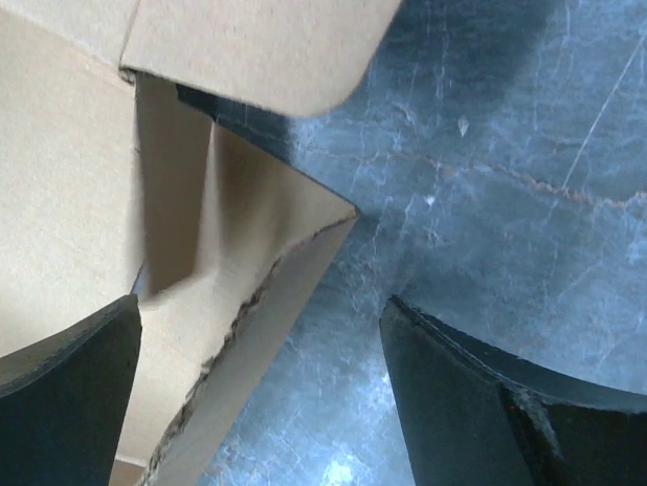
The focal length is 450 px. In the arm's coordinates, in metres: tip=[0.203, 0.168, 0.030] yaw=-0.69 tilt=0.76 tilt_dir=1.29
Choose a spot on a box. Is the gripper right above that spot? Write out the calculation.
Box: at (24, 162)
Spot straight below the gripper: (274, 292)
Gap right in the picture ≈ -0.122 m
Gap up in the picture ≈ 0.046 m
Picture right, in the arm's axes = (cos(yaw), sin(yaw)) = (cos(-0.69), sin(-0.69)) = (0.771, -0.637)
Picture up, in the arm's axes = (-sin(yaw), cos(yaw)) = (0.637, 0.771)
Move = gap right × picture right + gap up × picture up = -0.122 × (0.771, -0.637) + 0.046 × (0.637, 0.771) = (-0.065, 0.113) m
New position = tip + move = (0.203, 0.168) + (-0.065, 0.113) = (0.138, 0.281) m
Length of the move = √((-0.065)² + 0.113²) = 0.130 m
Lined up (within 0.02 m)? 0.130 ≥ 0.02, so no
